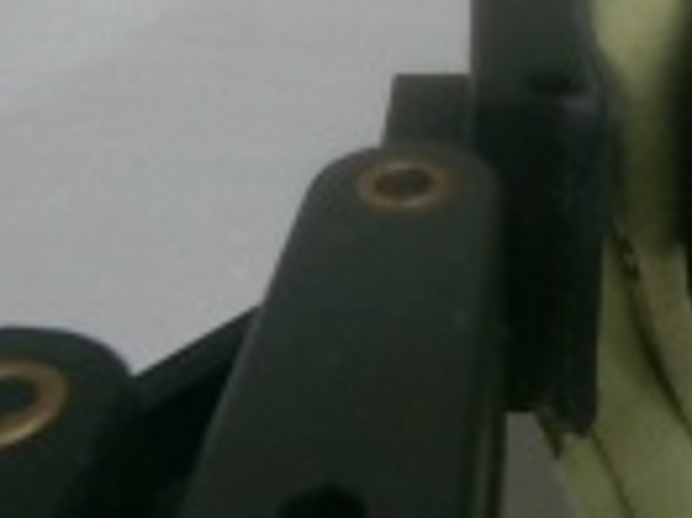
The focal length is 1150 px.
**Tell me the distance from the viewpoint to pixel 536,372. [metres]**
0.091 metres

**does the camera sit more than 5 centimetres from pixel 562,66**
Yep

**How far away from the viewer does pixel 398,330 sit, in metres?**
0.066 metres

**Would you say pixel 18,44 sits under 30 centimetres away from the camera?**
Yep

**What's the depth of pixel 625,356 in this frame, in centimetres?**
10.1 centimetres

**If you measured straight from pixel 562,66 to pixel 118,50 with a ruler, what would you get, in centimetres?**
6.7 centimetres

